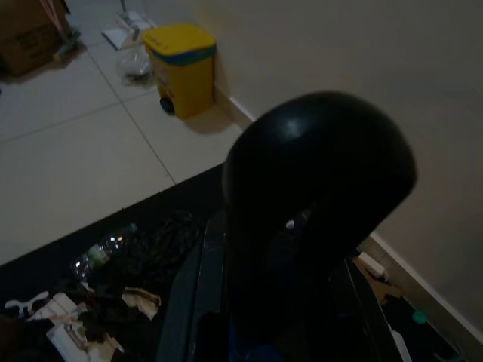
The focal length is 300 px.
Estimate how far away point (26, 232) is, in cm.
88.0
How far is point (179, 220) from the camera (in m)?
0.78
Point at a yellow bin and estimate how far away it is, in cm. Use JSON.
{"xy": [179, 68], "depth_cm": 105.1}
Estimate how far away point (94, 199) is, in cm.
96.1
